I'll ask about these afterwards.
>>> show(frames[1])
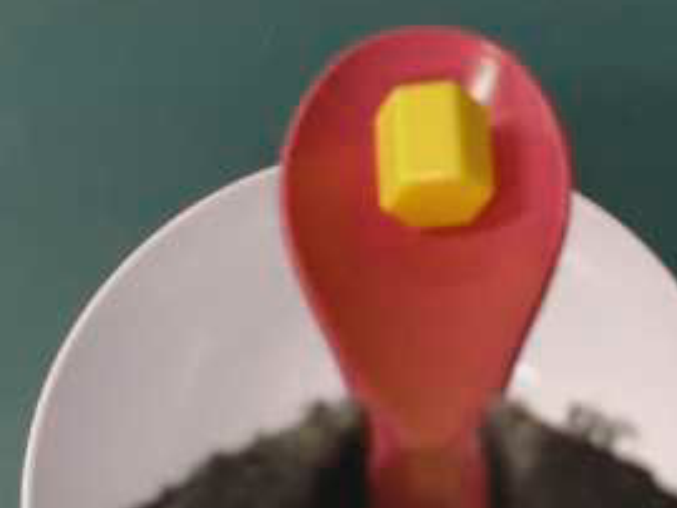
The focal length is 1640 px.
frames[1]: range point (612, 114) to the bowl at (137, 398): 0.147 m.
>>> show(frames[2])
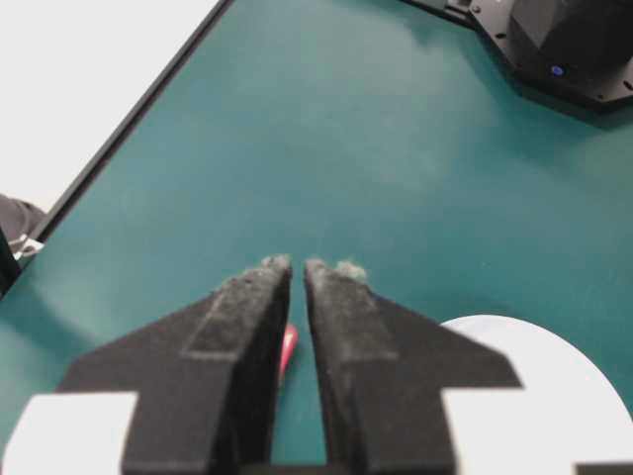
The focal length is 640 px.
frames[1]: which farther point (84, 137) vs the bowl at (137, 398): Point (84, 137).
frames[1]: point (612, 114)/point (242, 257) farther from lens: Point (612, 114).
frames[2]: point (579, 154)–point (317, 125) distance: 0.222 m.
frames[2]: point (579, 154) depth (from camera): 0.539 m.
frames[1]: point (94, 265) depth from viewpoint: 0.431 m.
